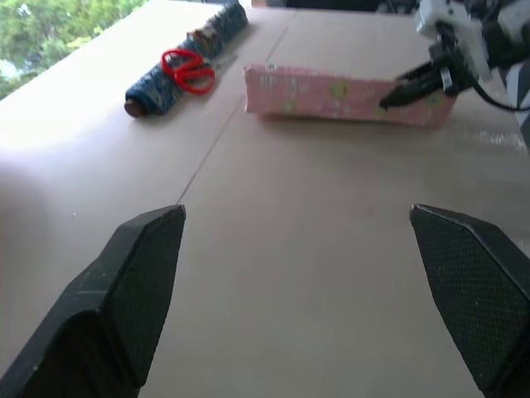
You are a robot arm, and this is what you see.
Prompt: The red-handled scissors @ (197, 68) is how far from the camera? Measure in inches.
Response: roughly 20.5 in

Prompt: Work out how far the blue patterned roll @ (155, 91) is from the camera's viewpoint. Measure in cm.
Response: roughly 46.6 cm

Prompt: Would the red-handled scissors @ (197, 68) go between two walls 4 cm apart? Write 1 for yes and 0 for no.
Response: 0

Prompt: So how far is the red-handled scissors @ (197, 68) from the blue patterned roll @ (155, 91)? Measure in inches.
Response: roughly 3.7 in

